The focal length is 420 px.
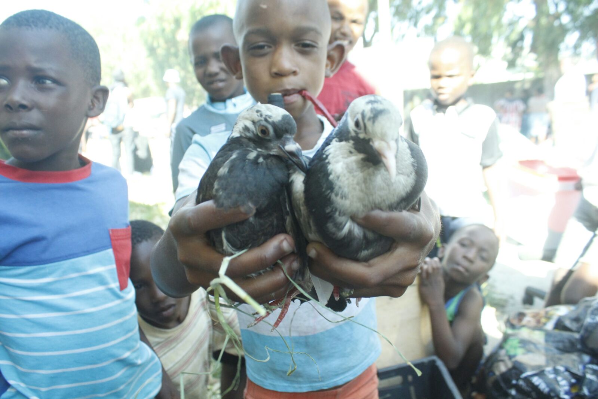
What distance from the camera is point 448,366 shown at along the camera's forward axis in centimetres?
288

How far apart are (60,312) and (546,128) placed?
16.8 m

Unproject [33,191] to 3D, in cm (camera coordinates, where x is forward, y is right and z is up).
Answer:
(176, -112, 3)

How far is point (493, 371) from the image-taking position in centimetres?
283

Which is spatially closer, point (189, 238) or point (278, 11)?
point (189, 238)

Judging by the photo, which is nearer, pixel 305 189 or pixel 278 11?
pixel 305 189

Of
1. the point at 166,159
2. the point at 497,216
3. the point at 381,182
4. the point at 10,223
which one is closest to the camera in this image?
the point at 381,182

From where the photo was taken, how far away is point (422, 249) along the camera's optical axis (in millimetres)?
1366

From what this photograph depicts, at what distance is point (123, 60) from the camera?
130 ft

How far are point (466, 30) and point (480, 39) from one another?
4.72 ft

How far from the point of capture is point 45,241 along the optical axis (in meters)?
1.71

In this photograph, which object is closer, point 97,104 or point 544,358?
point 97,104

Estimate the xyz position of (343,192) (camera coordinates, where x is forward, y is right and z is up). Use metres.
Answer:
(1.18, 0.13, 0.02)

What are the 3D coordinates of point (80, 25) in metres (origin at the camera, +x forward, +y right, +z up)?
(2.19, -1.15, 0.91)

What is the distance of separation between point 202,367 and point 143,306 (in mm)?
593

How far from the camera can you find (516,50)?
20.5m

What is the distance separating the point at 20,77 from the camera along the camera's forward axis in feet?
5.62

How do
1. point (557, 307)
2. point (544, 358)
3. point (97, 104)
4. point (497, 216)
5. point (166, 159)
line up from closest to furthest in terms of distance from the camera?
point (97, 104), point (544, 358), point (557, 307), point (497, 216), point (166, 159)

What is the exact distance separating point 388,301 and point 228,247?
5.64 feet

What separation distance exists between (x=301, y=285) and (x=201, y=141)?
0.83m

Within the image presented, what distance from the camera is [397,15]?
17.0 m

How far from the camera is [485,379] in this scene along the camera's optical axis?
2918 mm

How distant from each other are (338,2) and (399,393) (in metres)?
2.94
